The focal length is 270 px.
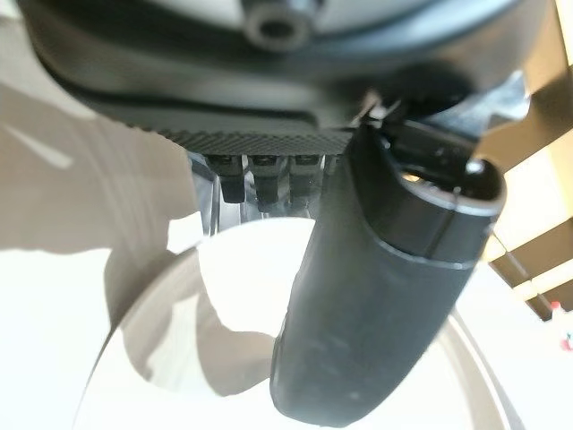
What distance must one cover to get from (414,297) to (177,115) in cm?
6.1

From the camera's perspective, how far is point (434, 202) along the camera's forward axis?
43mm

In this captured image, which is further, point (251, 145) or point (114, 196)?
point (114, 196)

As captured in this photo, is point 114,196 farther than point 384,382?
Yes

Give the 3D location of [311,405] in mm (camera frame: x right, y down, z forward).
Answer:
(4, 54, 84)

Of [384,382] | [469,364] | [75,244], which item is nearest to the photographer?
[384,382]

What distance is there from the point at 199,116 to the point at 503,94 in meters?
0.062

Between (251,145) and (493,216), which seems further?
(251,145)

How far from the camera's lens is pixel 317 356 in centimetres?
7.1

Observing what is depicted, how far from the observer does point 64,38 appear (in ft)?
0.141

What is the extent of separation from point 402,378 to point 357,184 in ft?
0.167

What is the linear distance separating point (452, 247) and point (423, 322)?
19mm

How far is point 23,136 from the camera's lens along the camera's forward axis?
0.086 meters

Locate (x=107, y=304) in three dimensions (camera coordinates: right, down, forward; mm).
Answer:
(-88, 35, 126)

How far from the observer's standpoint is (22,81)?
8.3 centimetres

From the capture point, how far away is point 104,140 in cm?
12.0

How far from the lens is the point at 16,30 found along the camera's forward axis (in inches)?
3.08

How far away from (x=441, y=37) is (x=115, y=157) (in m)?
0.138

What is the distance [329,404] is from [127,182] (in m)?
0.134

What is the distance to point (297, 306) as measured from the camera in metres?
0.071

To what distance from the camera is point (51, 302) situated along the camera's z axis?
0.319ft

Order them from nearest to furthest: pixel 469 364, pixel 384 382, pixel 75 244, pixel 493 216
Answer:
pixel 493 216 → pixel 384 382 → pixel 75 244 → pixel 469 364

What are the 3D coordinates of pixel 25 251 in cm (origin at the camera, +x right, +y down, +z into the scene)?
(-8.8, 0.7, 8.7)
